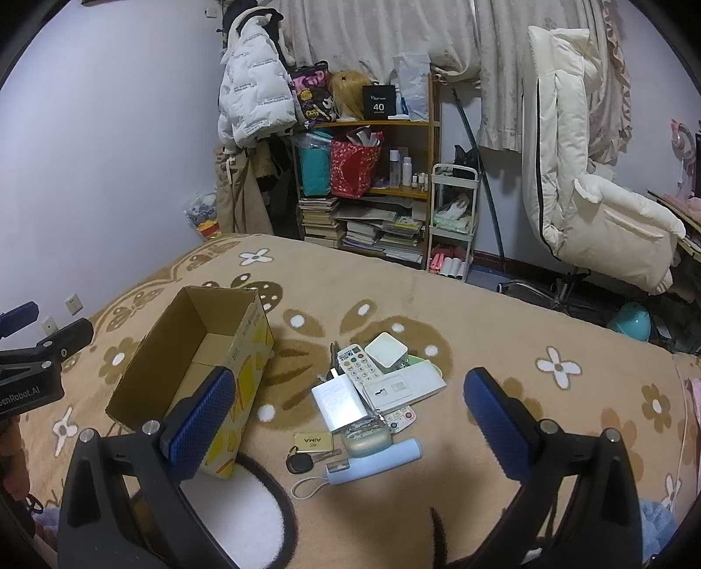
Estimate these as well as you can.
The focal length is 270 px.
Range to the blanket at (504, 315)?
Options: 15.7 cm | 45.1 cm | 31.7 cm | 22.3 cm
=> 45.1 cm
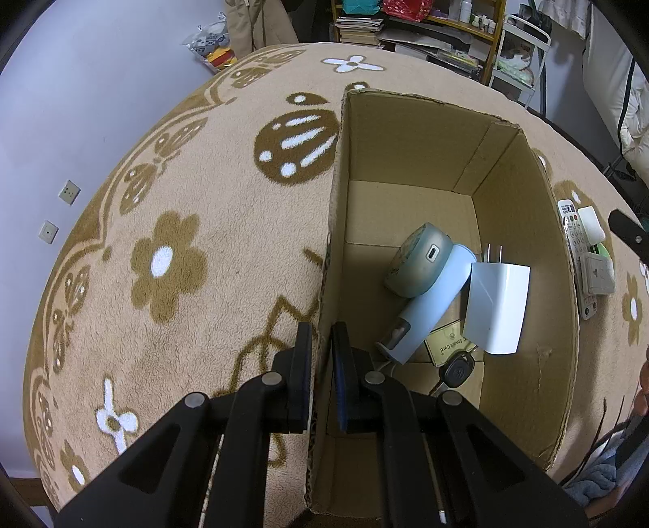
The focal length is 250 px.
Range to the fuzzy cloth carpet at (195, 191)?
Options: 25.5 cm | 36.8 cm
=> 25.5 cm
